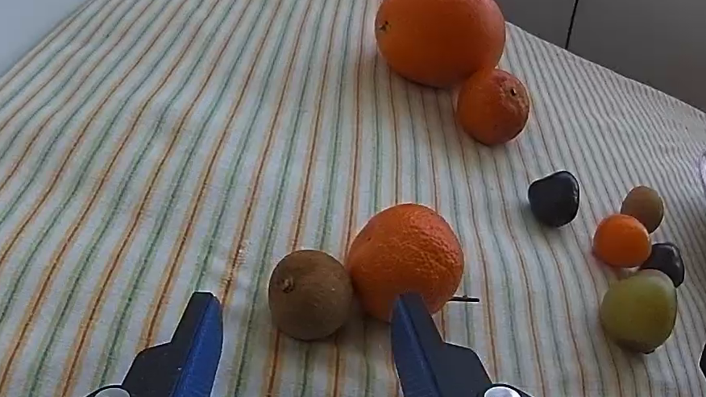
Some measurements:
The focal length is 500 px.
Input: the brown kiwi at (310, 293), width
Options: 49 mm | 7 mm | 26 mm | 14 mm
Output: 26 mm
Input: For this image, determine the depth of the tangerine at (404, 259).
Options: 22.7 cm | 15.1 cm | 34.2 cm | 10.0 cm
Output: 15.1 cm
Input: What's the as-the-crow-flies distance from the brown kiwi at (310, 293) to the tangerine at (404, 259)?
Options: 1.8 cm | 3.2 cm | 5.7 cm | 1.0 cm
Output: 3.2 cm
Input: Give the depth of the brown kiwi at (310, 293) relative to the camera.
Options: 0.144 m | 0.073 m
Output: 0.144 m
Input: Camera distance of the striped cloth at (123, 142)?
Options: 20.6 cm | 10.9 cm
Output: 20.6 cm
